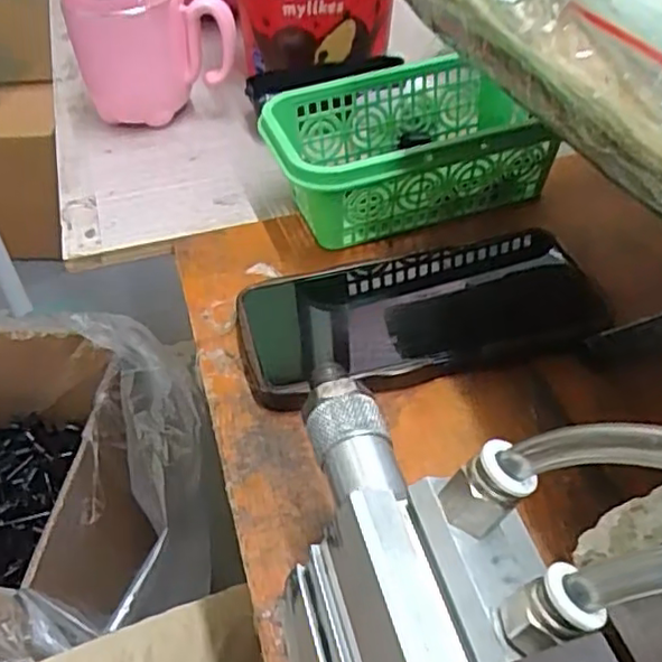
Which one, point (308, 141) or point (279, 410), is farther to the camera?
point (308, 141)

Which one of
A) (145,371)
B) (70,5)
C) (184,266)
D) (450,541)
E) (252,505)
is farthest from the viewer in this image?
(145,371)

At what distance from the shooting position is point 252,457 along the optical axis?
297 mm

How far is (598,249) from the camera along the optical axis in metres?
0.383

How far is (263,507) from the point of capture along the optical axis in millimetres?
276

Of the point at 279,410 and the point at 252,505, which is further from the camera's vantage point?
the point at 279,410

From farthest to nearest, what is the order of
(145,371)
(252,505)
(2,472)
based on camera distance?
(2,472), (145,371), (252,505)

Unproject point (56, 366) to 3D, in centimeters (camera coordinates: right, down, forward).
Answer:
(-31.0, 4.2, 77.6)

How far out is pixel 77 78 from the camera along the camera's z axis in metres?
0.571

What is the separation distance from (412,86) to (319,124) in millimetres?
58

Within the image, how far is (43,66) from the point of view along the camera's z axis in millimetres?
1369

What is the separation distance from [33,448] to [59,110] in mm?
429

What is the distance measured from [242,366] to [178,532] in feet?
0.979

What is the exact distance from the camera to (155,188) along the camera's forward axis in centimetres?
45.9

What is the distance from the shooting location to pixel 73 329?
72.8 centimetres

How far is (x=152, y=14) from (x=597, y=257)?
0.304 meters

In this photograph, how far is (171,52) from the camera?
481 millimetres

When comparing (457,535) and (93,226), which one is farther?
(93,226)

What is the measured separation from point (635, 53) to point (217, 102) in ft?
1.238

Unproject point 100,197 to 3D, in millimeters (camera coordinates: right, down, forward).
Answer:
(-148, -84, 450)

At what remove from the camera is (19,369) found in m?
0.784

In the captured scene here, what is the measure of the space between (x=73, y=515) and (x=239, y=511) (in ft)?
1.325

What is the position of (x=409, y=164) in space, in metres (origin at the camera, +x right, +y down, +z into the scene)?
(0.037, -0.080, 0.361)
